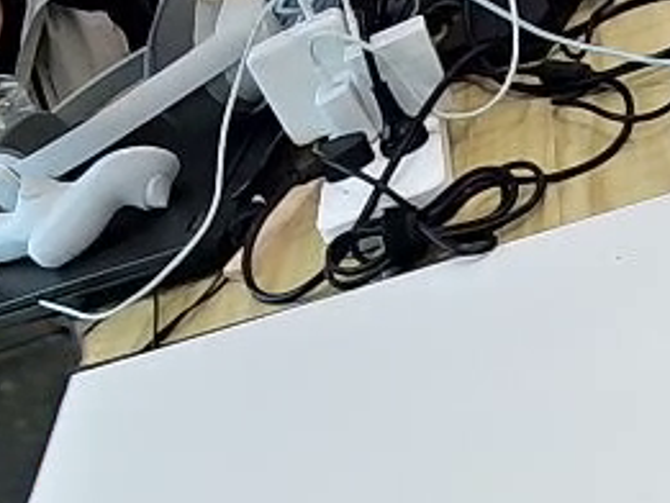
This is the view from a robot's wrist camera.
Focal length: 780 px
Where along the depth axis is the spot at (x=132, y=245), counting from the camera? Approximately 62.3 centimeters.
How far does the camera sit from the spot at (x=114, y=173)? I'd say 62.8 centimeters.
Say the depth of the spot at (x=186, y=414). The camera is 44.0 centimeters from the spot at (x=186, y=414).
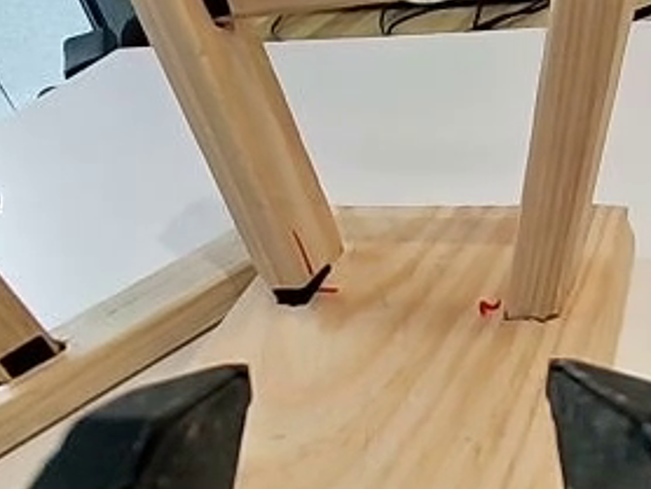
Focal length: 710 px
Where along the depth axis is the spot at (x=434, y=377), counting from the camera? Approximately 21.3 centimeters.
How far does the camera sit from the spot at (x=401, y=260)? I'd say 26.9 centimeters.
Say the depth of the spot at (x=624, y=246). The camera is 24.4 centimeters from the spot at (x=624, y=246).
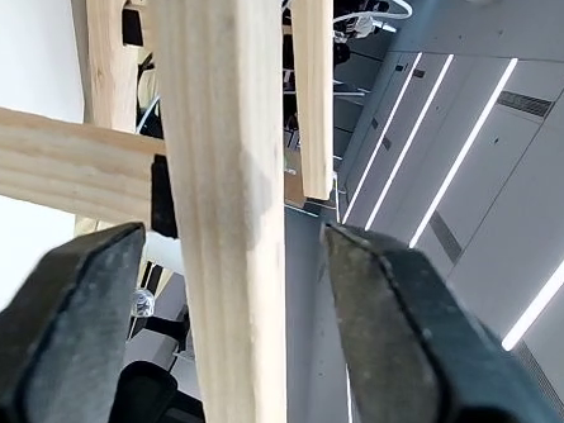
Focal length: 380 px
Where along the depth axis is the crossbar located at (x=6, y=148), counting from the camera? Approximately 10.6 centimeters.
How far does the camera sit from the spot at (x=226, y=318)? I'd say 9.9 centimeters.
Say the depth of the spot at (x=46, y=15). The camera is 21.6 centimeters from the spot at (x=46, y=15).
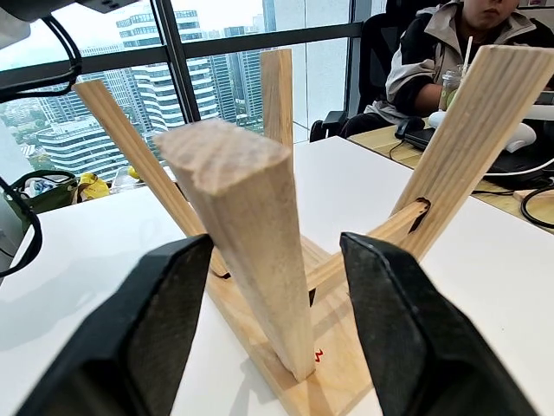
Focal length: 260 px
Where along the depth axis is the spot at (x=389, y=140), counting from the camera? Approximately 67.3 centimeters.
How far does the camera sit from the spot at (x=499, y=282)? I'd say 29.4 centimeters.
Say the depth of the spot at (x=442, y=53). The camera is 90.8 centimeters from the spot at (x=442, y=53).
